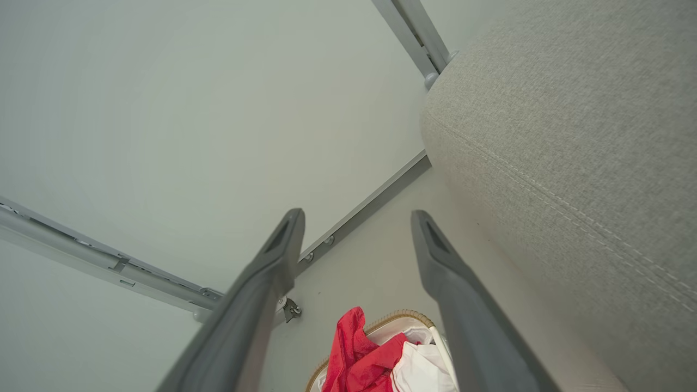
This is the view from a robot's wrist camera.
farther from lens, the clothing at pixel (359, 354) or the surface at (57, 231)	the surface at (57, 231)
farther from lens, the surface at (572, 41) or the surface at (65, 174)	the surface at (65, 174)
farther from lens, the surface at (287, 72) or the surface at (550, 118)	the surface at (287, 72)
farther from lens, the surface at (104, 191) or the surface at (164, 106)	the surface at (104, 191)
3D distance between the clothing at pixel (359, 354) and the surface at (104, 191)	76.4 cm
direct distance the surface at (572, 41)–the surface at (65, 174)	99.3 cm
point-to-point distance the surface at (57, 231)–the surface at (550, 118)	109.2 cm
real distance the surface at (164, 106) to the surface at (287, 72)	29.1 cm
